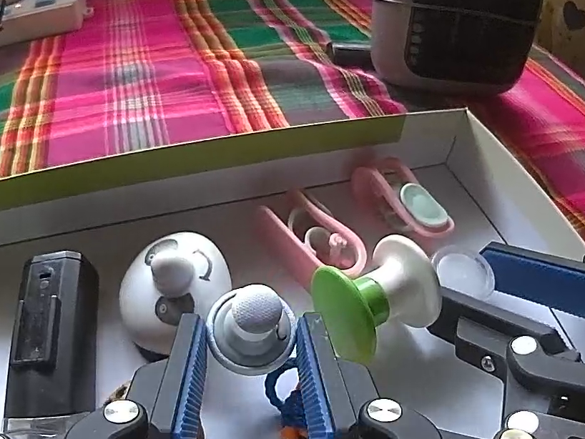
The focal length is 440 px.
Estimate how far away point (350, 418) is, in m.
0.076
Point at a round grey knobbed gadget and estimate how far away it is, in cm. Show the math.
Position in the image: (252, 323)
Edge pixels: (219, 299), (282, 362)
Span in the image = √((282 − 219)² + (362 − 299)²) = 89 px
Real span ≈ 2.3 cm
Depth = focal length × real span ÷ span in the image = 440 × 2.3 ÷ 89 = 11.4 cm
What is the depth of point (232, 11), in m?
0.355
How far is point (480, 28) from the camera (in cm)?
22.5
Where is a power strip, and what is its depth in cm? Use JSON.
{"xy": [49, 10], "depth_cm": 30.7}
